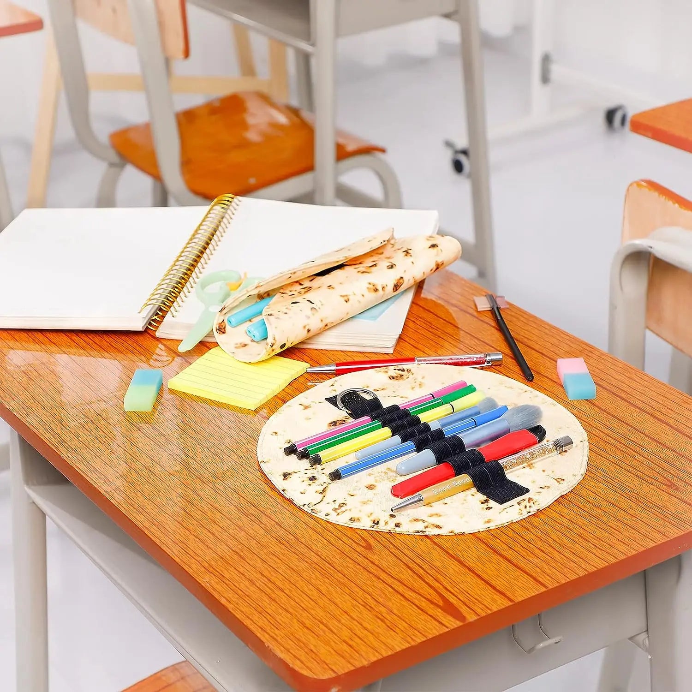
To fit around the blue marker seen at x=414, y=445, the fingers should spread 0.008 metres.
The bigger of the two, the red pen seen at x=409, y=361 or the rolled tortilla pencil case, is the rolled tortilla pencil case.
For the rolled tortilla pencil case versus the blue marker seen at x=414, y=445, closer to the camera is the blue marker.
